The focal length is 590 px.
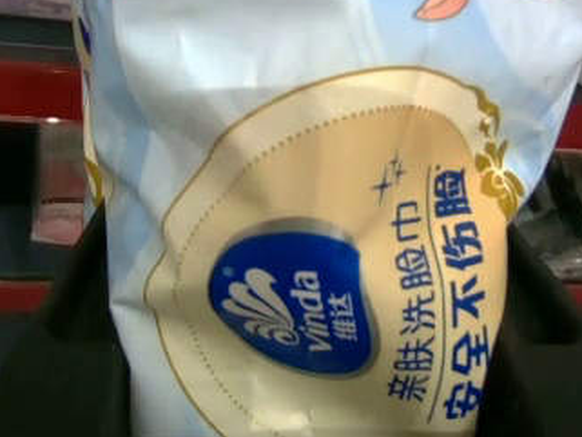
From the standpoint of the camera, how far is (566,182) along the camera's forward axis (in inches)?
35.27

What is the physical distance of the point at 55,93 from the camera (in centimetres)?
33.4

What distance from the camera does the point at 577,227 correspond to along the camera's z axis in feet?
2.809

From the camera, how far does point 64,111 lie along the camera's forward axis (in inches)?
13.50

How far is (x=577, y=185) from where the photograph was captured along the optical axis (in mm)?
904

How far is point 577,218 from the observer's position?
86.5 centimetres

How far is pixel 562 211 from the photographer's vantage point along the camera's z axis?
861 millimetres
